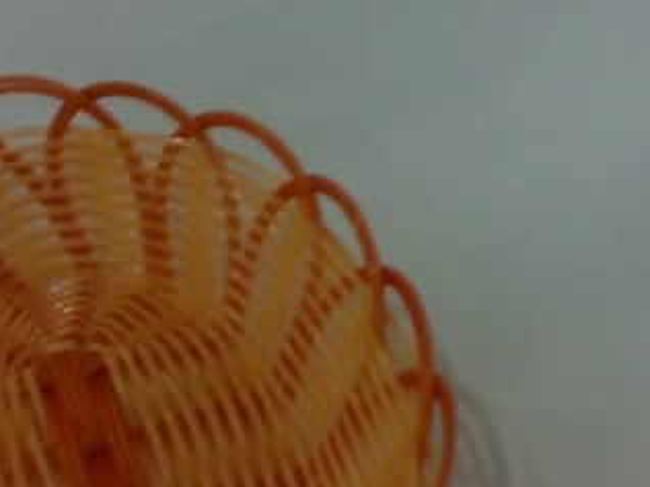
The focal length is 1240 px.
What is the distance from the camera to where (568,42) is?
0.386m

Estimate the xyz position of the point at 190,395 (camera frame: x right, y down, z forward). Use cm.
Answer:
(-3.0, 3.4, 27.8)

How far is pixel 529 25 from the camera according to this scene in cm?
39.3

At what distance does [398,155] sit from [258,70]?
5.8 centimetres

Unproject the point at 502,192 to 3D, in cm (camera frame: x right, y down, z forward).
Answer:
(4.9, -1.4, 34.5)

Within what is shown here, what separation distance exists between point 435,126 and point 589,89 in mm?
47

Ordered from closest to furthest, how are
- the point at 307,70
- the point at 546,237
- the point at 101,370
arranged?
the point at 101,370
the point at 546,237
the point at 307,70

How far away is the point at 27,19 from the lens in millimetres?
415

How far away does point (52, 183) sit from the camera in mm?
300

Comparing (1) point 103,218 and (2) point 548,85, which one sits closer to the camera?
(1) point 103,218

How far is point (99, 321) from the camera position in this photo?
0.293 m

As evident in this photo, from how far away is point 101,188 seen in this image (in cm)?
29.9

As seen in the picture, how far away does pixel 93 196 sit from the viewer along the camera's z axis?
0.984ft

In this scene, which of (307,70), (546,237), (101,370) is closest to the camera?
(101,370)

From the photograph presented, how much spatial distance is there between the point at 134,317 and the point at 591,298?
0.115m

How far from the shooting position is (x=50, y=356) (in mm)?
285

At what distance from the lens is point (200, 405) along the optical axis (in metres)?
0.276

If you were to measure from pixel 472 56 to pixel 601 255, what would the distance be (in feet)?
0.291

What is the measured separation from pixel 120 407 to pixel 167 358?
1.6 cm

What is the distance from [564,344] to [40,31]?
0.205m

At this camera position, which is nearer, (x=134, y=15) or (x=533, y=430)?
(x=533, y=430)

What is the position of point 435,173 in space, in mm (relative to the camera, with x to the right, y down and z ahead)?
(31, -20, 352)

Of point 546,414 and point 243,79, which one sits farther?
point 243,79
